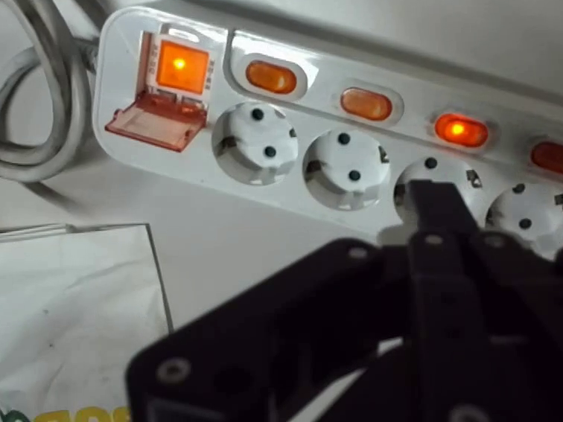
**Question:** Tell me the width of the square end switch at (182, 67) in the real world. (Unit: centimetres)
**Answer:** The real-world width of the square end switch at (182, 67) is close to 2.2 centimetres.

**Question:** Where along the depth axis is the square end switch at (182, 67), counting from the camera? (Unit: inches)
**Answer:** Seen from the camera, the square end switch at (182, 67) lies at a depth of 9.4 inches.

